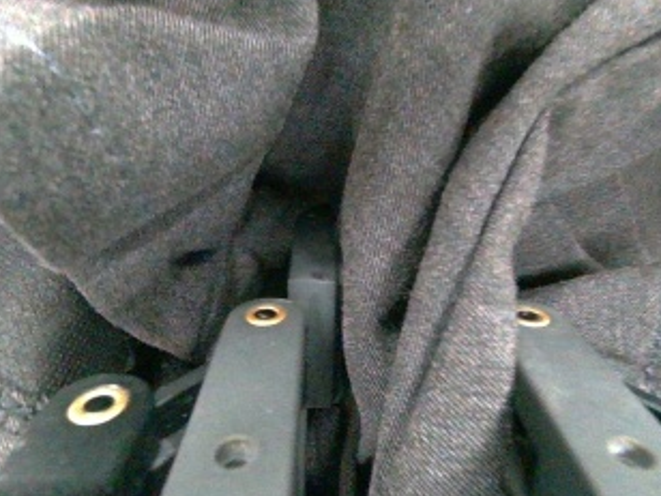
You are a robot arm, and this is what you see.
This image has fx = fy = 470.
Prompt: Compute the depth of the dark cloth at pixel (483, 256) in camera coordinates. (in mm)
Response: 71 mm.

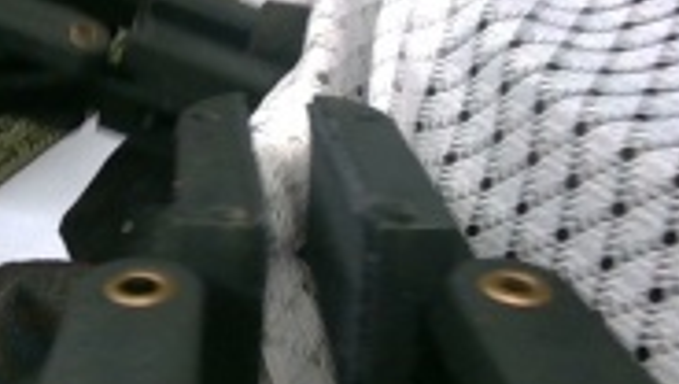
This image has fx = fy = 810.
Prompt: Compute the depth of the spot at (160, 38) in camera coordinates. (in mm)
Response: 153 mm.

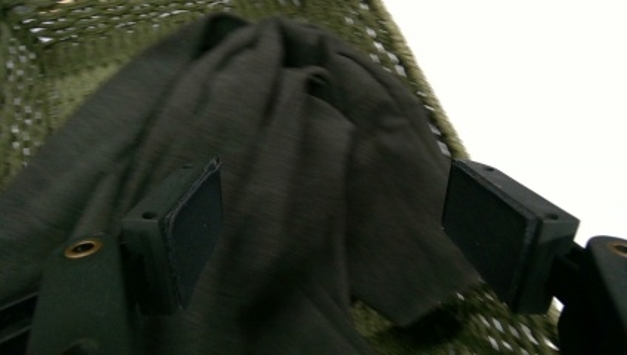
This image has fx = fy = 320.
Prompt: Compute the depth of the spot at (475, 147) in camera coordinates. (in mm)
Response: 292 mm.

